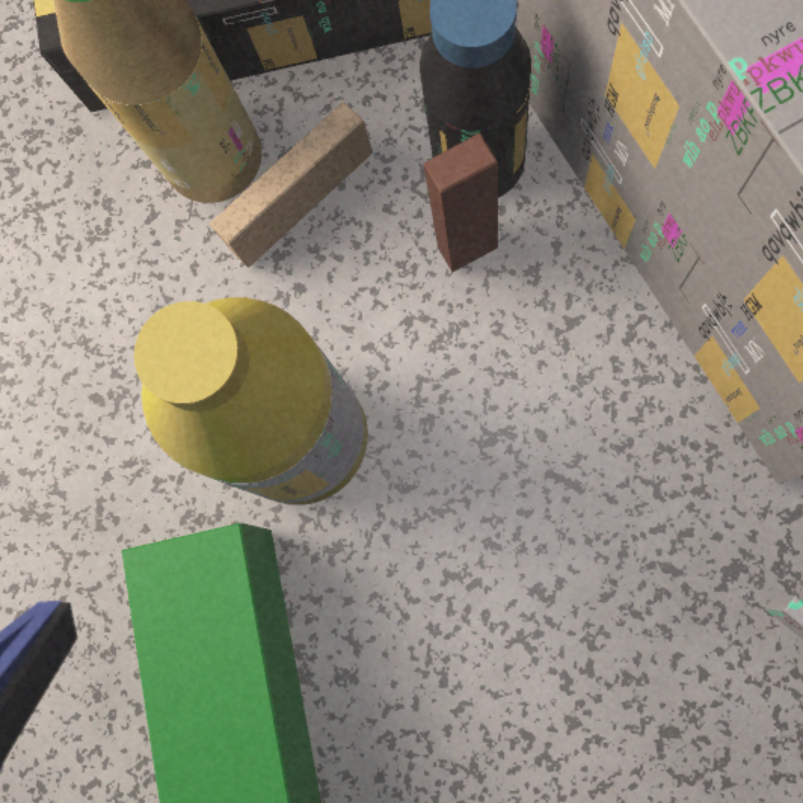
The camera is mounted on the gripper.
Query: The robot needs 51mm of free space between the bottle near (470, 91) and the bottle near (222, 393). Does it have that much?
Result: yes
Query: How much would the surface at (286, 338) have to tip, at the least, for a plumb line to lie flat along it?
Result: 31 degrees
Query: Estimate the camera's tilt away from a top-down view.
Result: 13 degrees
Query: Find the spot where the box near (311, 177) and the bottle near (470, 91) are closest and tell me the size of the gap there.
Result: 29mm
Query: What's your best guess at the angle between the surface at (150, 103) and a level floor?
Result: 90 degrees
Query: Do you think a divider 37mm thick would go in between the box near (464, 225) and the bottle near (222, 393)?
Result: yes
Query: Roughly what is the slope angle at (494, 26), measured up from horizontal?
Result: 0 degrees
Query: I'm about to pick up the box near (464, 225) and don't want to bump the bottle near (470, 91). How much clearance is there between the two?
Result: 11mm
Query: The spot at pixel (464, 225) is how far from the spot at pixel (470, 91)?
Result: 56mm
